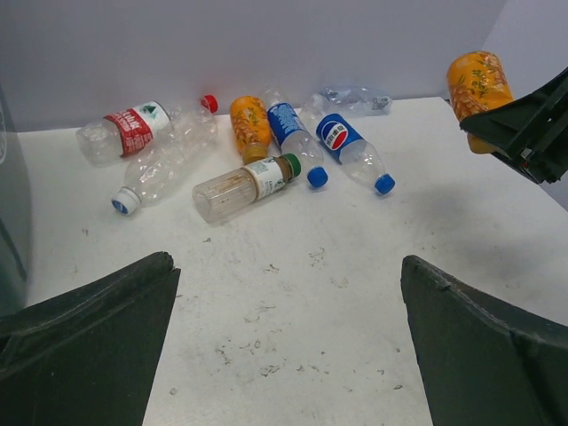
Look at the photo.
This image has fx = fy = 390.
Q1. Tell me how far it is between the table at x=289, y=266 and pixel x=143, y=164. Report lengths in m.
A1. 0.249

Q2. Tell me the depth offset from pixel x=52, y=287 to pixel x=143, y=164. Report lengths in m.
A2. 0.100

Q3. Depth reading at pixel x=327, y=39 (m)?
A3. 0.691

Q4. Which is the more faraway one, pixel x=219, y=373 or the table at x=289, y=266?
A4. table at x=289, y=266

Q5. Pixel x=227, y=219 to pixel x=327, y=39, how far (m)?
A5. 0.384

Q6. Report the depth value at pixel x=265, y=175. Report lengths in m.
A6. 0.560

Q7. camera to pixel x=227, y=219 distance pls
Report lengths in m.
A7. 0.555

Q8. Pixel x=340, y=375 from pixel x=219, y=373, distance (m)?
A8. 0.133

